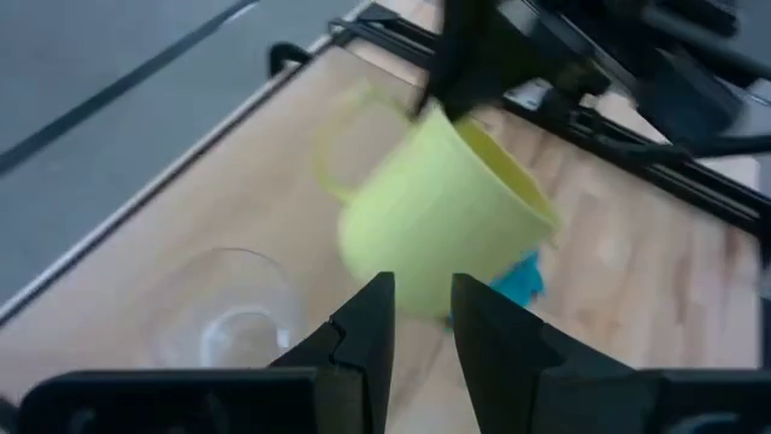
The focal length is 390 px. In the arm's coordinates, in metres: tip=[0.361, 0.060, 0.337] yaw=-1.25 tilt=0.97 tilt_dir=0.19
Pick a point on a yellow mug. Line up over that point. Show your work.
Yellow mug: pixel (448, 212)
Where the gripper would land: (335, 433)
Error right in the picture ≈ 0.021 m
Error up in the picture ≈ 0.050 m
Picture right, in the arm's axes = (cos(yaw), sin(yaw)) = (cos(-1.25), sin(-1.25)) = (0.315, -0.949)
Picture up, in the arm's axes = (-sin(yaw), cos(yaw)) = (0.949, 0.315)
Move = error right × picture right + error up × picture up = 0.021 × (0.315, -0.949) + 0.050 × (0.949, 0.315) = (0.054, -0.004) m
Goal = tip + move = (0.361, 0.060) + (0.054, -0.004) = (0.415, 0.056) m
Distance to move = √(0.054² + (-0.004)²) = 0.054 m
Lined up before the move (within 0.02 m)? 0.054 ≥ 0.02, so no
